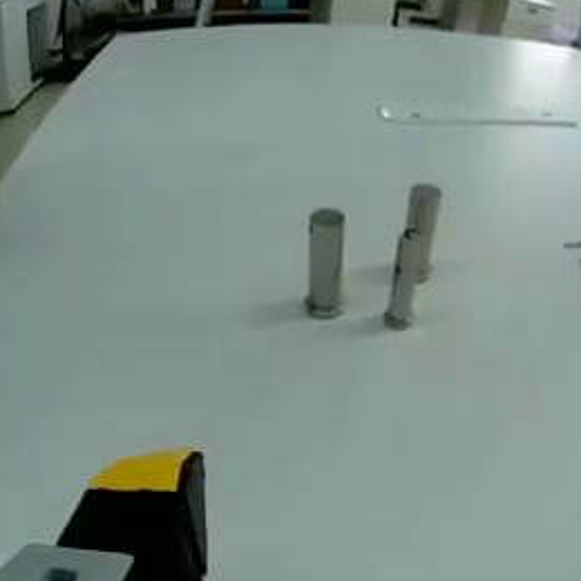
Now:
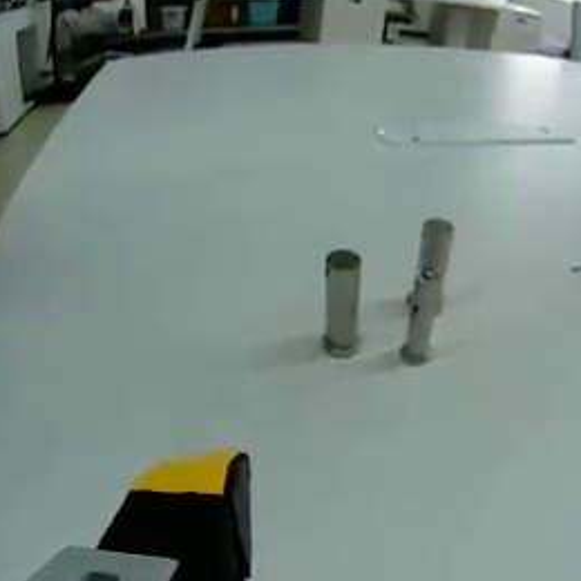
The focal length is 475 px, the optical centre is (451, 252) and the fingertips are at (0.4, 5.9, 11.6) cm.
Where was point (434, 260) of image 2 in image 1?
[420, 223]
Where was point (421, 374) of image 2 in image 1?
[404, 340]
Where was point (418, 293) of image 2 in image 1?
[401, 254]
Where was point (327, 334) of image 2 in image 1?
[310, 295]
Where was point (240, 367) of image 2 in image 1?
[221, 328]
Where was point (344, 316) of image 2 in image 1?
[327, 277]
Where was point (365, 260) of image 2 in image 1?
[348, 220]
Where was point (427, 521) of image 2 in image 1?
[401, 490]
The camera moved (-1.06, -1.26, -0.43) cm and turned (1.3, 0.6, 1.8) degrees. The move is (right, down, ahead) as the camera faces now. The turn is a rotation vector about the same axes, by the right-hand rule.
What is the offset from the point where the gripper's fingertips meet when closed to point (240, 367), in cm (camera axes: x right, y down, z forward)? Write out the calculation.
Same point in image 1: (221, 328)
Lens distortion: too large to triangulate
Depth by eye ≈ 25.3 cm
Right of the camera ≈ -12.4 cm
Down from the camera ≈ 6.8 cm
Offset = (right, down, depth) - fingertips = (-12.4, 6.8, 25.3) - (0.4, 5.9, 11.6) = (-12.8, 0.9, 13.7) cm
Between the fingers? no
